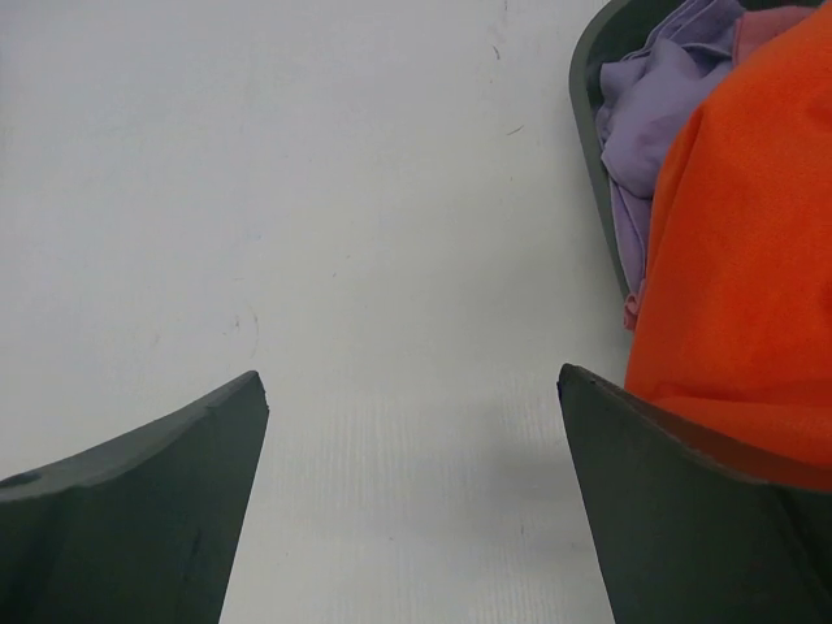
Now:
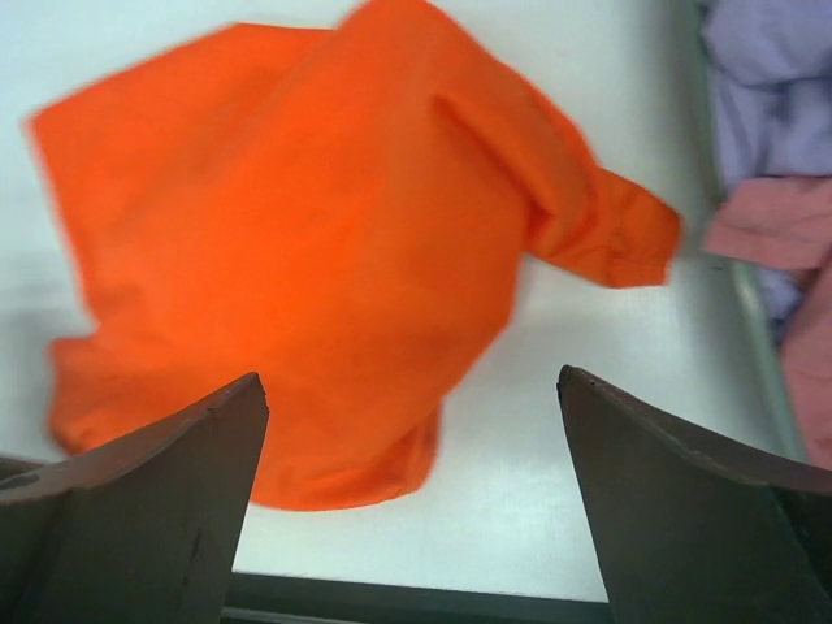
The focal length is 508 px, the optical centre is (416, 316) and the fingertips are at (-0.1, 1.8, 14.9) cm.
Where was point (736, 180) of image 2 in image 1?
[637, 271]
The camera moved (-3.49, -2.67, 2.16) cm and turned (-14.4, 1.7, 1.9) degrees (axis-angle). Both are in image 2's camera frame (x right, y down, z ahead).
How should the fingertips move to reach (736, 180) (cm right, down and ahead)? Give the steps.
In image 1: (637, 271)
Lens distortion: small
Without the rotation = (637, 271) rotated by (14.4, -1.7, -1.9) degrees = (628, 130)
Disparity in x = 628 - 736 = -108 px
Pixels from centre = 628 - 416 = 212 px
Depth = (focal length × move right - pixels from centre × move ahead) / disparity = (508 × (-3.49) - 212 × 2.16) / (-108) = (-1772.92 - 457.92) / (-108) = -2230.84 / (-108) = 20.7 cm
Right of the camera ≈ 13.3 cm
Down from the camera ≈ -5.6 cm
From the fingertips = (right, down, depth) - fingertips = (13.3, -5.6, 20.7) - (-0.1, 1.8, 14.9) = (13.4, -7.4, 5.8) cm
Would the fingertips close on that exact spot? no
